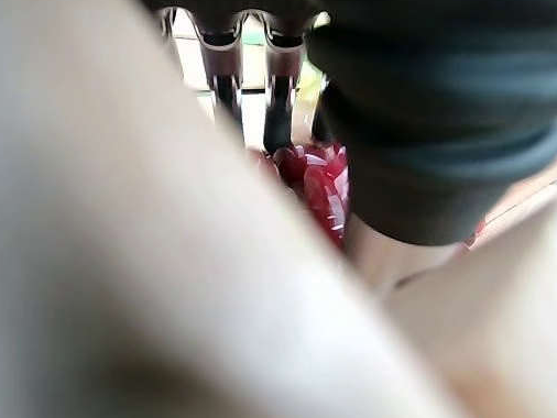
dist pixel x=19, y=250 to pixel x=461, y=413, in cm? 9.6 cm
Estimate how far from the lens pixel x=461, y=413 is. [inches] 2.8 in
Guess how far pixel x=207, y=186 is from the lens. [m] 0.080 m
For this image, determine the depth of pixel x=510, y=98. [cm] 6.3 cm
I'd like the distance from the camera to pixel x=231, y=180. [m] 0.080 m
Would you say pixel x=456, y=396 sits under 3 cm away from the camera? no
